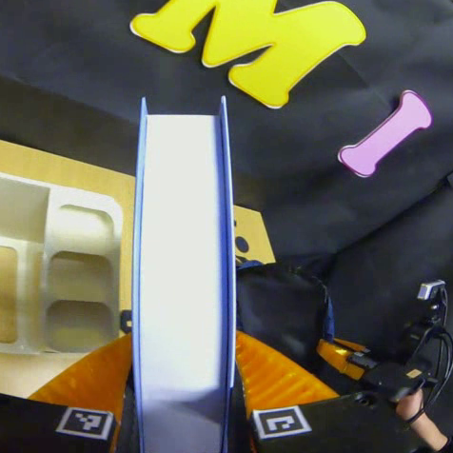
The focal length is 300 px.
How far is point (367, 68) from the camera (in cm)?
47.5
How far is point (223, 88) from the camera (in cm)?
51.0
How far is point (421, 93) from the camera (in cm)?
51.4
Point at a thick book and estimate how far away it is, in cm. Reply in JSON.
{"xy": [184, 281], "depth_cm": 11.5}
